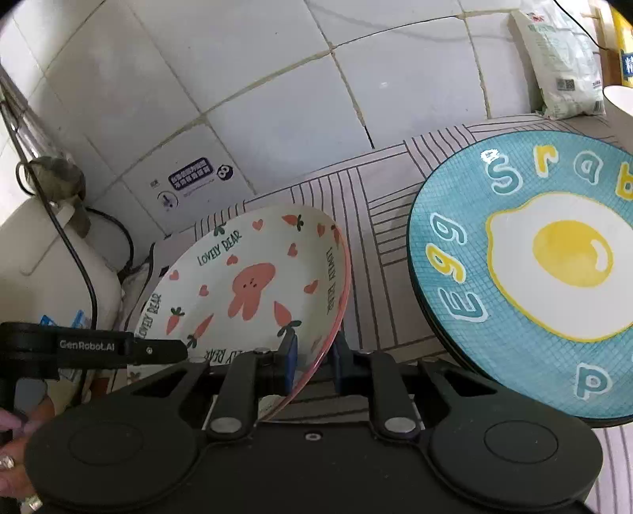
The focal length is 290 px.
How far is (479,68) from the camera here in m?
0.25

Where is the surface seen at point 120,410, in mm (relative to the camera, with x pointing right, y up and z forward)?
(-45, -32, 54)

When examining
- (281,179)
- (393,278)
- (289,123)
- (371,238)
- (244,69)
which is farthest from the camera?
(281,179)

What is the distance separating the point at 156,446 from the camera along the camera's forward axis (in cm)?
4.5

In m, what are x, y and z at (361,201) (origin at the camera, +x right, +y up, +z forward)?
(0.044, 0.065, 0.263)

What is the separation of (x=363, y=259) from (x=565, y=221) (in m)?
0.17

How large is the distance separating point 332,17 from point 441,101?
0.16 m

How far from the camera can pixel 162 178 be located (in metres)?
0.35

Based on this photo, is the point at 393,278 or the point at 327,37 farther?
the point at 327,37

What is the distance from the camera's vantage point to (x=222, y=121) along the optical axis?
1.006 feet

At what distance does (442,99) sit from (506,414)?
0.36m

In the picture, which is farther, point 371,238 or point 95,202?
point 95,202

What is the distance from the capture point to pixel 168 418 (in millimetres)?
55

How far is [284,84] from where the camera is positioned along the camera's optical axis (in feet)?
0.93

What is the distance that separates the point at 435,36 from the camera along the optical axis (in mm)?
238

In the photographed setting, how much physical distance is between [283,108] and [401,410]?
33.2cm

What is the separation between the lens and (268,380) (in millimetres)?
91

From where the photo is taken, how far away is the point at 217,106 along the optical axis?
0.960 feet

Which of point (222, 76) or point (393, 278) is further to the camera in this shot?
point (222, 76)

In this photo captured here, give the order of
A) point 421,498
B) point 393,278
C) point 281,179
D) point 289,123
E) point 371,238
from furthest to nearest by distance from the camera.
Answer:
1. point 281,179
2. point 289,123
3. point 371,238
4. point 393,278
5. point 421,498

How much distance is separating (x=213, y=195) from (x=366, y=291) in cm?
27.1

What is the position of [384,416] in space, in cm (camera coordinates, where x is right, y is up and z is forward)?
(1.6, -3.2, 6.1)

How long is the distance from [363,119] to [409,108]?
5.9 centimetres
